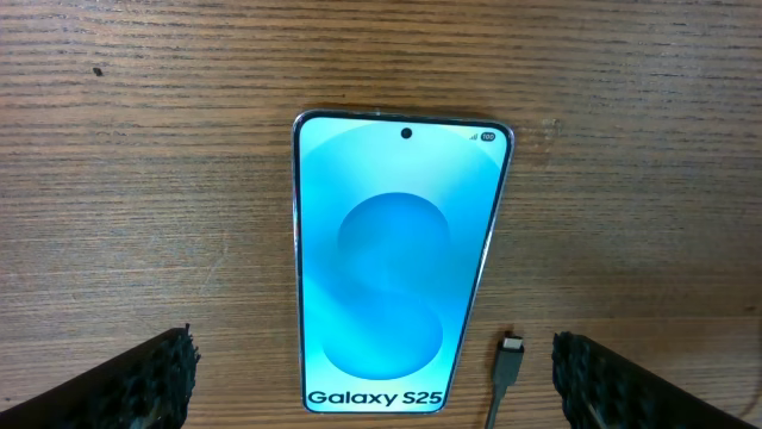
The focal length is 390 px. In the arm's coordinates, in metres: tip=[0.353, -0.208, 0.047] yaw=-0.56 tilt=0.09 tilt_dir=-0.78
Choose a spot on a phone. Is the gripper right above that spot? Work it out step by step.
Phone: at (387, 238)
Going straight down, the gripper lands at: (367, 246)
Gap right in the image ≈ 0.006 m
Gap up in the image ≈ 0.003 m
Image right, in the arm's axes = (cos(yaw), sin(yaw)) = (cos(-0.56), sin(-0.56)) = (0.847, -0.531)
Image up, in the arm's axes = (-sin(yaw), cos(yaw)) = (0.531, 0.847)
Move = gap right × image right + gap up × image up = 0.006 × (0.847, -0.531) + 0.003 × (0.531, 0.847) = (0.007, -0.001) m
New position = tip + move = (0.353, -0.208) + (0.007, -0.001) = (0.360, -0.209) m
Distance to move = √(0.007² + (-0.001)²) = 0.007 m
Lined up (within 0.02 m)? 0.007 < 0.02, so yes
